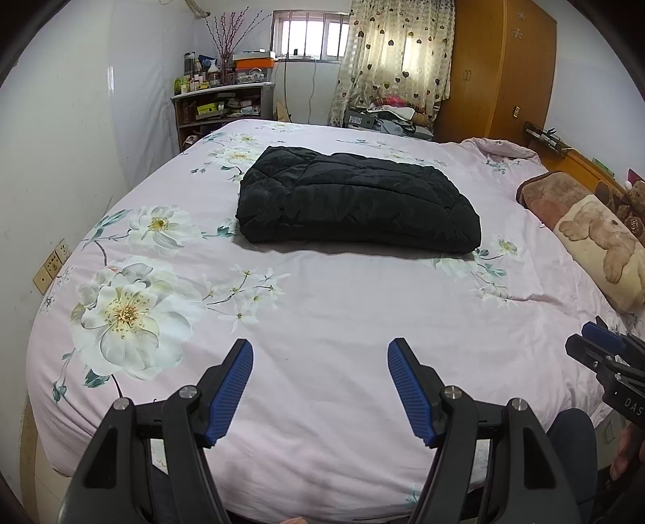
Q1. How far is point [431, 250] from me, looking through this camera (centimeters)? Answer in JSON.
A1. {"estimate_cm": 44.9}

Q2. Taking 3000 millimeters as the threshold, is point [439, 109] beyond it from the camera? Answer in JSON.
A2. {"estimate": false}

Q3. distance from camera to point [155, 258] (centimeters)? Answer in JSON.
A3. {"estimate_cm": 31.3}

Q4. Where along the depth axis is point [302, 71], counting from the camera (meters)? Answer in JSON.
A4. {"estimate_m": 1.443}

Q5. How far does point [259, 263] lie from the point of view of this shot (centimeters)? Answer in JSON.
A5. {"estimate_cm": 35.7}

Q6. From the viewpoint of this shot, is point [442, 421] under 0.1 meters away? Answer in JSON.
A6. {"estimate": true}

